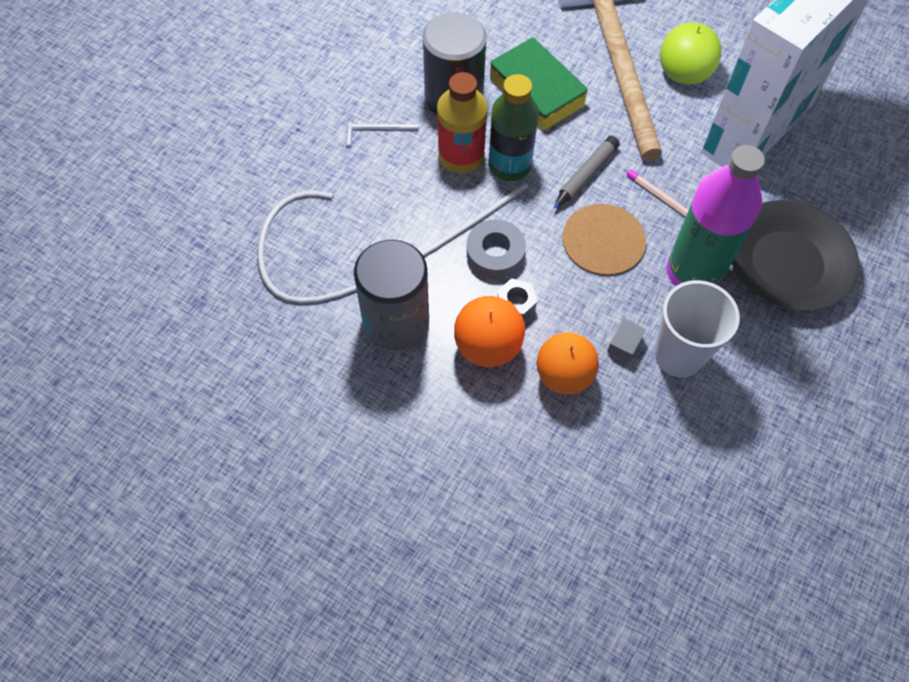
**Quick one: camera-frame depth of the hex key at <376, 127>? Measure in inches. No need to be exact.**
43

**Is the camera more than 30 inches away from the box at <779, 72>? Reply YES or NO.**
YES

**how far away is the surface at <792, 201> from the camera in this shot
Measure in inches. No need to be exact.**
41

